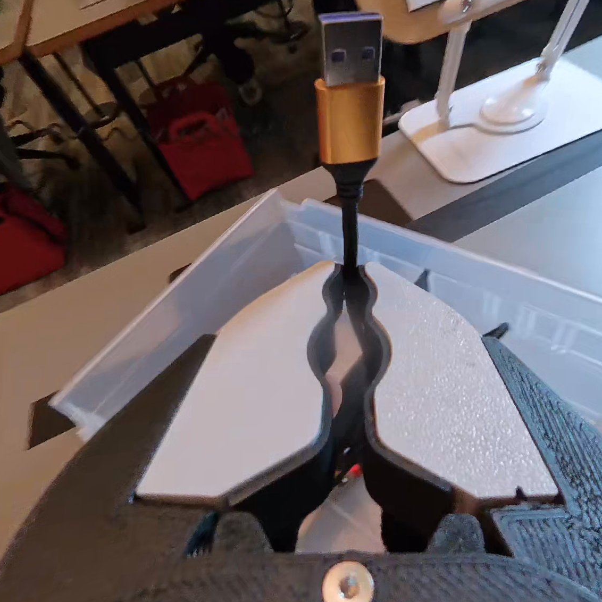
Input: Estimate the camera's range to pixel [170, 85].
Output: approximately 186 cm
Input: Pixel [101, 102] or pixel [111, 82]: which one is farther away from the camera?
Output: pixel [101, 102]
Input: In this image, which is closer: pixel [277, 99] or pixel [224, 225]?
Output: pixel [224, 225]
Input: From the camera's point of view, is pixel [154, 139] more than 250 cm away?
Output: no
